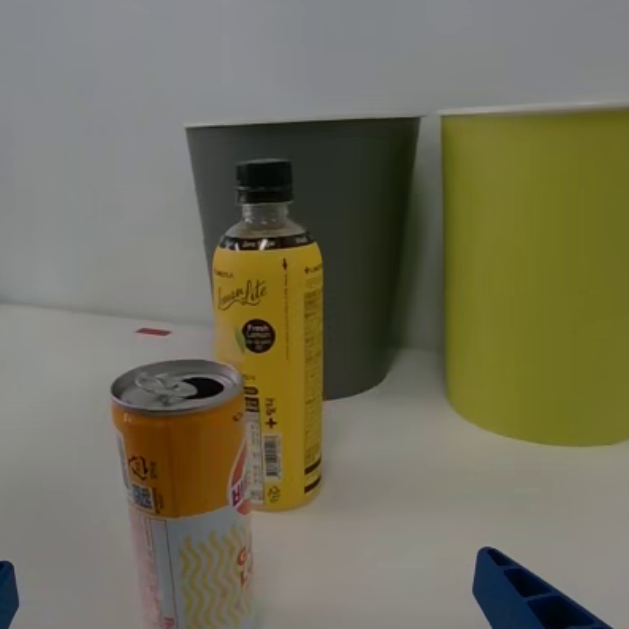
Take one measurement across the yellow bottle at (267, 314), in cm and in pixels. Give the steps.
Actual size ≈ 20.4 cm
Edge pixels: (267, 160), (267, 509)
Apparent size = 509 − 160 = 349 px
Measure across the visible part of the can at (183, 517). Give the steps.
Actual size ≈ 4.8 cm
Edge pixels: (131, 522), (249, 513)
Apparent size = √((249 − 131)² + (522 − 513)²) = 118 px
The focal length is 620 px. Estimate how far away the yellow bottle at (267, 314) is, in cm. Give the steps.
Distance = focal length × actual size ÷ apparent size = 620 × 20.4 ÷ 349 = 36.2 cm
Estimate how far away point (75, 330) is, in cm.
76.7
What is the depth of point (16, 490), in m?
0.430
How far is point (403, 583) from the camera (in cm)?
32.7
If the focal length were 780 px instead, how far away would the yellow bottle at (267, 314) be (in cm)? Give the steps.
Distance = focal length × actual size ÷ apparent size = 780 × 20.4 ÷ 349 = 45.6 cm
